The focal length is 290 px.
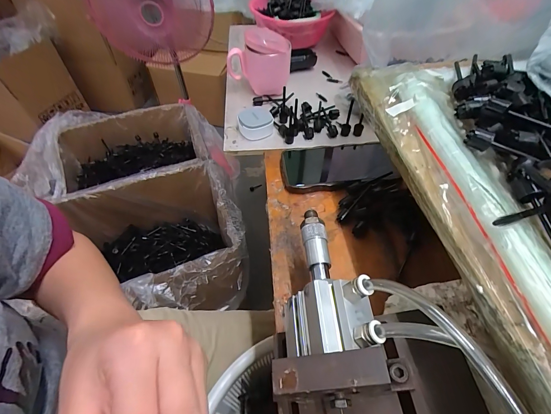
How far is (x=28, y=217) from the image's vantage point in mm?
254

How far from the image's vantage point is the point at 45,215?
0.27 m

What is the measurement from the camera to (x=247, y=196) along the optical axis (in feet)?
4.35

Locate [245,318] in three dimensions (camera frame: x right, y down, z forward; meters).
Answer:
(-0.053, 0.194, 0.503)

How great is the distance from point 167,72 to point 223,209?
1007 mm

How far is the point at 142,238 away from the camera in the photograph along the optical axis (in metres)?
0.87

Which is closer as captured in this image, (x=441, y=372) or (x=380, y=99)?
(x=441, y=372)

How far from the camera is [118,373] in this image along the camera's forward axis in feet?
0.43

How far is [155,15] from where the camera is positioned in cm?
81.1

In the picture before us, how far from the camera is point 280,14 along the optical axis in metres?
0.59

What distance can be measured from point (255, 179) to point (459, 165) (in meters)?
1.16

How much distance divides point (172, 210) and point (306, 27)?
2.000 ft

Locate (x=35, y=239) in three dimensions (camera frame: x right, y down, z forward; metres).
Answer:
(-0.212, 0.029, 0.255)

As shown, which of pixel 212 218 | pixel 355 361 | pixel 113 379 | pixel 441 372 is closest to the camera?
pixel 113 379

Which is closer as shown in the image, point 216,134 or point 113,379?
point 113,379

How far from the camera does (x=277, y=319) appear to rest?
0.976ft

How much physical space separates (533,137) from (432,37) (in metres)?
0.40

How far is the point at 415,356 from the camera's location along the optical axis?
8.78 inches

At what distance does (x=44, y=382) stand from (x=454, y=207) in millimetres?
374

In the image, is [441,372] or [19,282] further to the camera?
[19,282]

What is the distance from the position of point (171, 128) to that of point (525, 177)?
3.351ft

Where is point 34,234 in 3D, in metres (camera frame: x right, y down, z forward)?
(-0.214, 0.025, 0.256)

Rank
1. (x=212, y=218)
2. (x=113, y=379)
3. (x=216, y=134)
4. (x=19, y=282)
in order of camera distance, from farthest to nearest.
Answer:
(x=216, y=134), (x=212, y=218), (x=19, y=282), (x=113, y=379)
